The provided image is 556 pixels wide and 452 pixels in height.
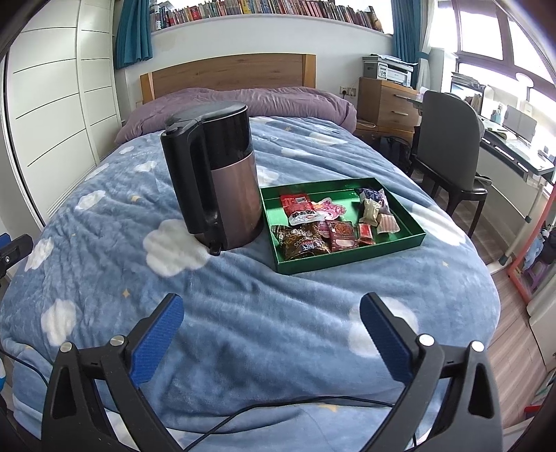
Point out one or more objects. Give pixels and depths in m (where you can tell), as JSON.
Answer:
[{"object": "green tray", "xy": [351, 255], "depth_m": 0.331}, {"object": "chair", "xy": [448, 146]}, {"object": "blue cloud blanket", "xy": [243, 306], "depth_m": 0.288}]

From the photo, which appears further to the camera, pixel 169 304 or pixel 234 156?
pixel 234 156

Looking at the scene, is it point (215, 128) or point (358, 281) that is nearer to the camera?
point (215, 128)

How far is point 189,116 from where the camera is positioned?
240 mm

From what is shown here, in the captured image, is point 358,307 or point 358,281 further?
point 358,281

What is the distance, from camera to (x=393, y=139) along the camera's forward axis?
4.613ft

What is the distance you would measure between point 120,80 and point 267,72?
1.407m

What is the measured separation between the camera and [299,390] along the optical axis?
198 mm

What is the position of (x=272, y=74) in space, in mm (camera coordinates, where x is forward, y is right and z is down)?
(1458, 10, -1348)

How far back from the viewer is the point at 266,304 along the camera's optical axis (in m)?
0.288

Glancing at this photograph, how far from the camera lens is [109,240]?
0.389 m

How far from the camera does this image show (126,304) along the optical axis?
28.5 centimetres

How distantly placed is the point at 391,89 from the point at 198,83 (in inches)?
64.12

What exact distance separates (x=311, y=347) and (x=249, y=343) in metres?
0.078

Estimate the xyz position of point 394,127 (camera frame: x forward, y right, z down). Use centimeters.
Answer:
(149.1, 108.4, -92.4)

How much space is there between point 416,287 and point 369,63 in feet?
6.685

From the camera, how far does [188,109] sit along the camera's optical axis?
29.3cm

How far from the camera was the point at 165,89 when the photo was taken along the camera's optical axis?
4.644 ft
